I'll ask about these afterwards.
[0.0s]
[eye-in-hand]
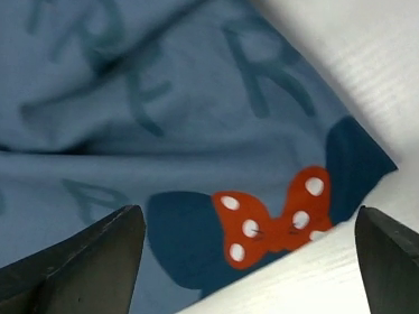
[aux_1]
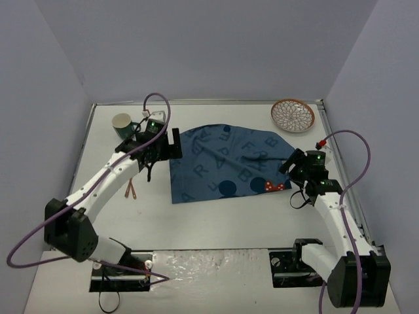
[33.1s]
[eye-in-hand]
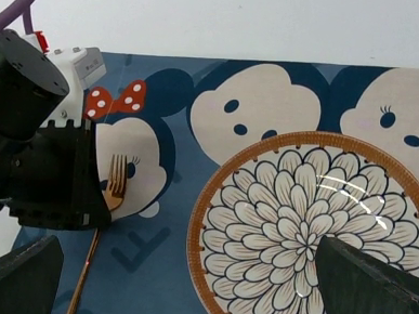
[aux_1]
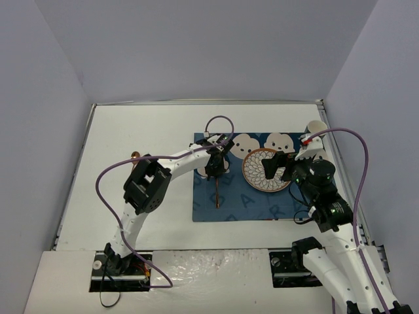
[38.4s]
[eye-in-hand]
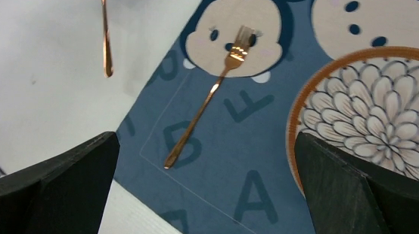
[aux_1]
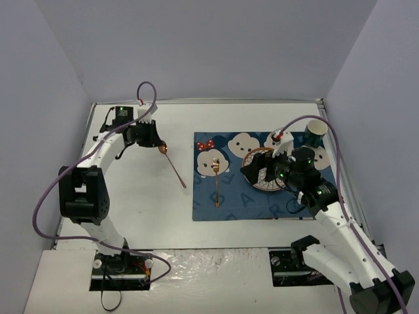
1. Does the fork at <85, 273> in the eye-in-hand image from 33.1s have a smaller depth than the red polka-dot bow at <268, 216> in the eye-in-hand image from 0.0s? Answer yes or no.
No.
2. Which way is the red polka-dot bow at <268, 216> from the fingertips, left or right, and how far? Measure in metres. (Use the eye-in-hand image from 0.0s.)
Right: 0.011 m.
